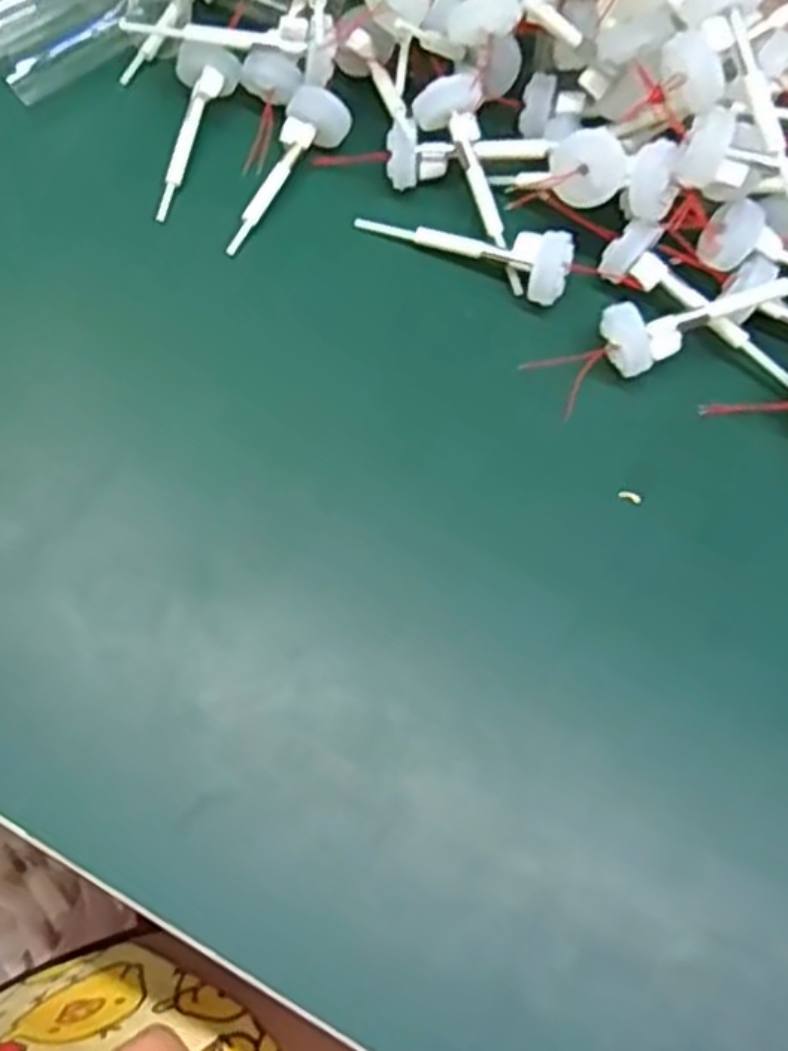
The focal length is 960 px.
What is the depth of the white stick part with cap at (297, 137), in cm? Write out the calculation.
Opposite edges: (319, 85), (233, 257)
True span ≈ 6.1 cm
Apparent span = √((319 − 233)² + (257 − 85)²) = 192 px
Distance from the camera = focal length × true span ÷ apparent span = 960 × 6.1 ÷ 192 = 30.5 cm
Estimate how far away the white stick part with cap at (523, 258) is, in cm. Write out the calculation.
Opposite edges: (354, 227), (574, 243)
True span ≈ 6.7 cm
Apparent span = √((574 − 354)² + (243 − 227)²) = 221 px
Distance from the camera = focal length × true span ÷ apparent span = 960 × 6.7 ÷ 221 = 29.1 cm
